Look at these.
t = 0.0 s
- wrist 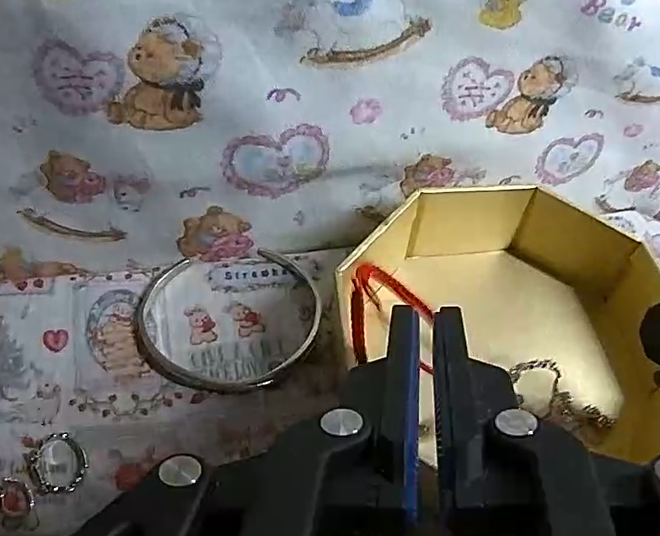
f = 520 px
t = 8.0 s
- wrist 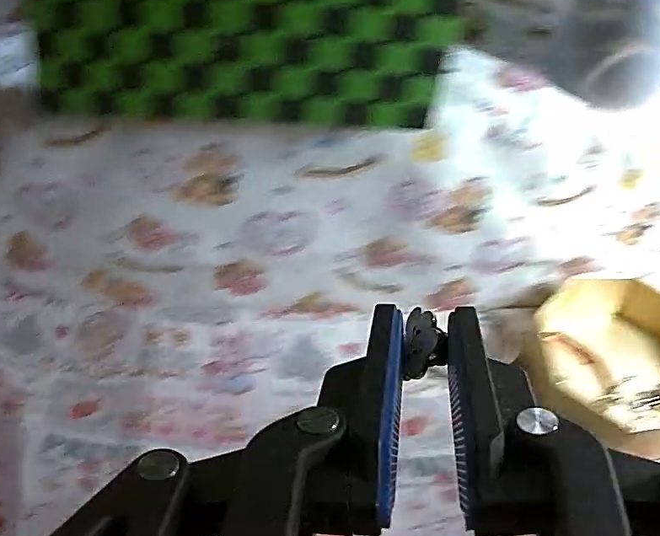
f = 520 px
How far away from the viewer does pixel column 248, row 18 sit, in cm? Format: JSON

{"answer_cm": 16.9}

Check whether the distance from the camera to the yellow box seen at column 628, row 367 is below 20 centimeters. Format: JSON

{"answer": false}

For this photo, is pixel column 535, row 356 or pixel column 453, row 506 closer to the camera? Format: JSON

{"answer": "pixel column 453, row 506"}

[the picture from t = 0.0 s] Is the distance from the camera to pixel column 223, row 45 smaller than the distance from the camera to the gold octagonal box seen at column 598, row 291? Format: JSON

{"answer": true}

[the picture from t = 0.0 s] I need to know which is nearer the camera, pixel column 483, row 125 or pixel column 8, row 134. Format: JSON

{"answer": "pixel column 8, row 134"}

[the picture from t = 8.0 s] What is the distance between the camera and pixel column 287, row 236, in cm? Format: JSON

{"answer_cm": 27.7}

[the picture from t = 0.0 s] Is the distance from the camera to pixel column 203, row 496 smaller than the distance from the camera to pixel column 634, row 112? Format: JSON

{"answer": true}

